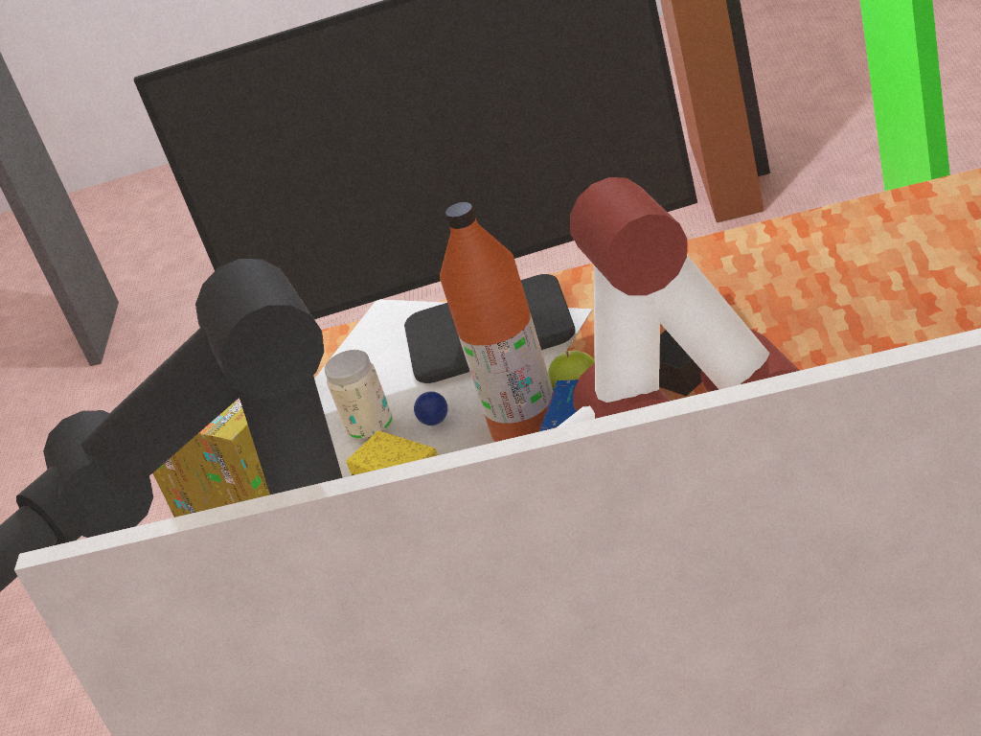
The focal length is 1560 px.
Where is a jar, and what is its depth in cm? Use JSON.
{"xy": [357, 394], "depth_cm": 191.8}
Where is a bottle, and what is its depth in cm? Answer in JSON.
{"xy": [494, 328], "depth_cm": 176.6}
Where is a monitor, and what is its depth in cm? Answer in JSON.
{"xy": [416, 137], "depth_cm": 191.9}
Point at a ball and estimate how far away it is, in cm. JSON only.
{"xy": [430, 408], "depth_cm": 192.2}
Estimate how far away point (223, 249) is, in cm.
196.4
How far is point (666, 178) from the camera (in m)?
2.001
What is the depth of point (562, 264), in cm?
387.3
